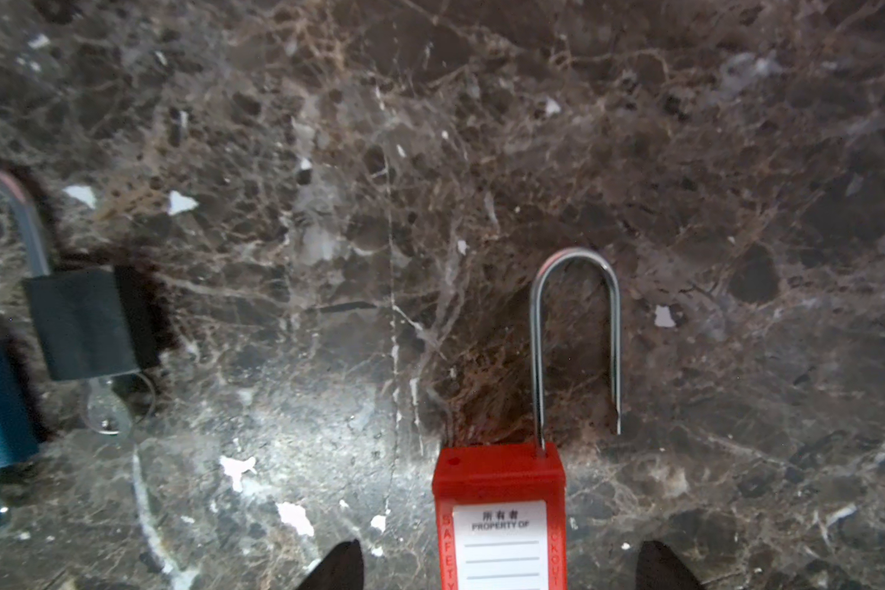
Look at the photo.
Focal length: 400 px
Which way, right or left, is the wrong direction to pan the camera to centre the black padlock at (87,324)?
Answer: right
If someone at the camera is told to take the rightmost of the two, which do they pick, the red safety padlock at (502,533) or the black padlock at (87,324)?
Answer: the red safety padlock
